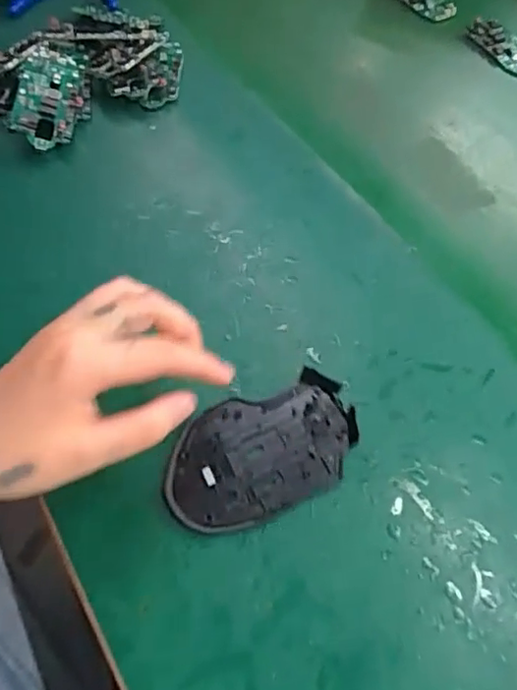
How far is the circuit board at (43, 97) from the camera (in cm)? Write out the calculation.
Edges: (46, 44), (46, 152)
True size ≈ 9.4 cm
Size in pixels = 152 - 44 = 108 px
Focal length ≈ 580 px
Distance = focal length · true size / size in pixels = 580 · 9.4 / 108 = 50.5 cm
